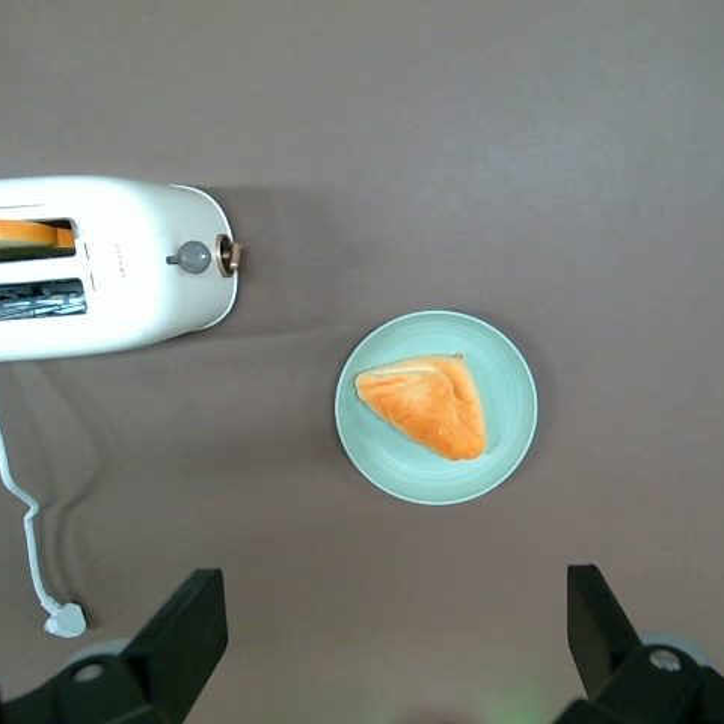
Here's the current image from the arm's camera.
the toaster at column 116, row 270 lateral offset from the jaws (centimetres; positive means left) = 22
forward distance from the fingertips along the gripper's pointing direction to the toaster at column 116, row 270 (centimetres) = 27
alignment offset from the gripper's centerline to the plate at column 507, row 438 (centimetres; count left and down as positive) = [-8, 8]
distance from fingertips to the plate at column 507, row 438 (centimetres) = 44
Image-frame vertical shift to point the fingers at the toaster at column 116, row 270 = up
